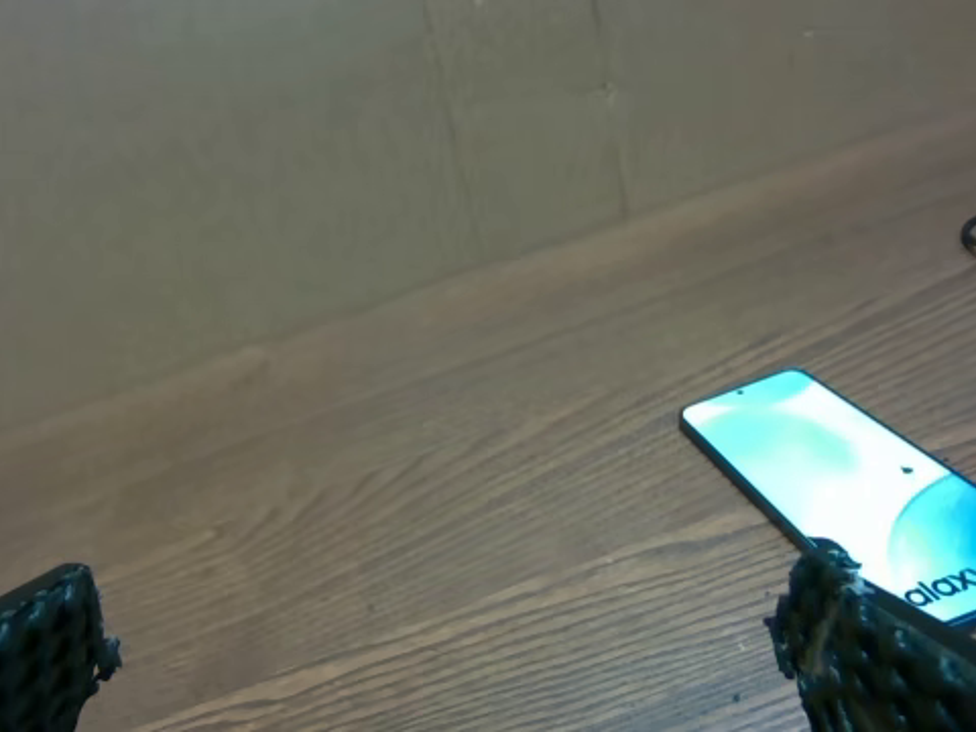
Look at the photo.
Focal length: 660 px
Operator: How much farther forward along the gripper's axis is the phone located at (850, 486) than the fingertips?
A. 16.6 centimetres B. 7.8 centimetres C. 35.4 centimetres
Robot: A
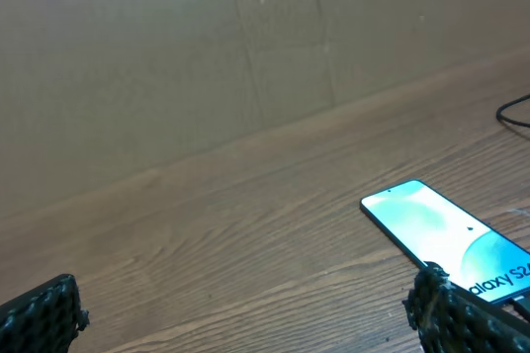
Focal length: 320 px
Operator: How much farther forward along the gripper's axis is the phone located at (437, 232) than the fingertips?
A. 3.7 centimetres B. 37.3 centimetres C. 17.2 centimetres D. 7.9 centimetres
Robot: C
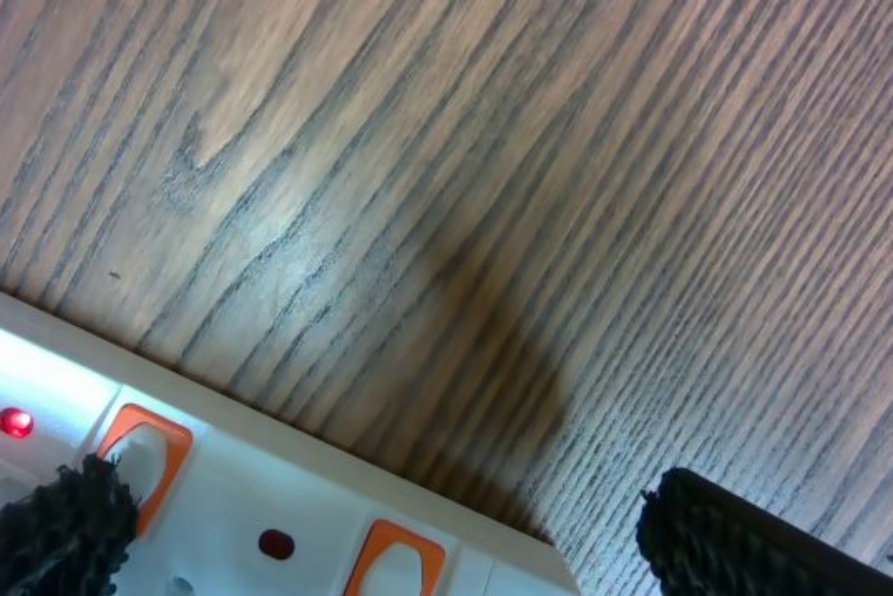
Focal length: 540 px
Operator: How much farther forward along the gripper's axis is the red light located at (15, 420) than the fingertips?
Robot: 0.9 centimetres
